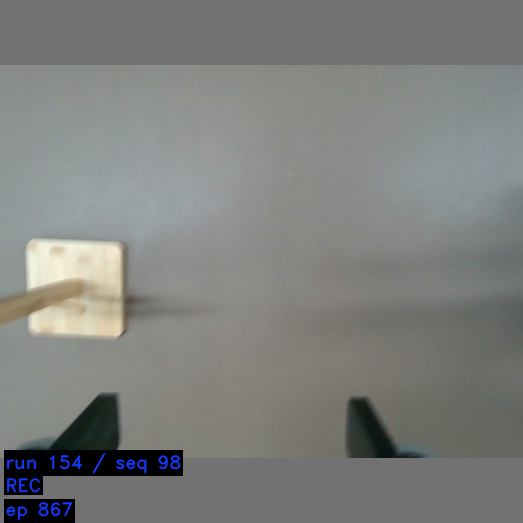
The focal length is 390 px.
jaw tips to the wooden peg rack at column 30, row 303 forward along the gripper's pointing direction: 34 cm.
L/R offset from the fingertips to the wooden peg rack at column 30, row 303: Left: 29 cm.
